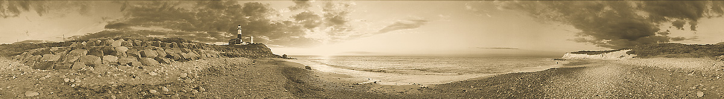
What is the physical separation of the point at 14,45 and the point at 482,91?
23.2 m

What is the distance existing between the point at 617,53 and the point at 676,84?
64782 millimetres

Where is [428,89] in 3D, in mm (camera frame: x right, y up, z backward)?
(2438, -1445, -9641)

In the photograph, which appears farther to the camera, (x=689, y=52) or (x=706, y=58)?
(x=689, y=52)

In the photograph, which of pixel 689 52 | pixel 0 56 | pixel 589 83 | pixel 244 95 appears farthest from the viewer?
pixel 689 52

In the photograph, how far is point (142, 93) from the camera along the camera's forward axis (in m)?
6.63

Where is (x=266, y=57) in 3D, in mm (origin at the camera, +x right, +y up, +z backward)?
(-16176, -1284, -44875)

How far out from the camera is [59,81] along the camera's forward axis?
704cm

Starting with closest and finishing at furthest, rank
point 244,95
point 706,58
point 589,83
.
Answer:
point 244,95 < point 589,83 < point 706,58

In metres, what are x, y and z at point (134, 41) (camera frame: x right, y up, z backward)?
(-13.21, 0.44, -15.29)

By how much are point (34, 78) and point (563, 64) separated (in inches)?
1786

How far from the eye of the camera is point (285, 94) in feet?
27.4

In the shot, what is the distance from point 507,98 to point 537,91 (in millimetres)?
1229

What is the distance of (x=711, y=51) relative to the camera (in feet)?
95.0

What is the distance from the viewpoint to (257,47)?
1875 inches

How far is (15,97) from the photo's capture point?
5.75 m

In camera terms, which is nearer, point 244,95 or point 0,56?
point 244,95

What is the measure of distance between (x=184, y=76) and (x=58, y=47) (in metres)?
6.54

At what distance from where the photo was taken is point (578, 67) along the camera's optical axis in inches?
674

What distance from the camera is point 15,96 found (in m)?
5.80

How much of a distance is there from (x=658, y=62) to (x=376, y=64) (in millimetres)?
27599

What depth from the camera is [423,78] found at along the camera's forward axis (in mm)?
13906
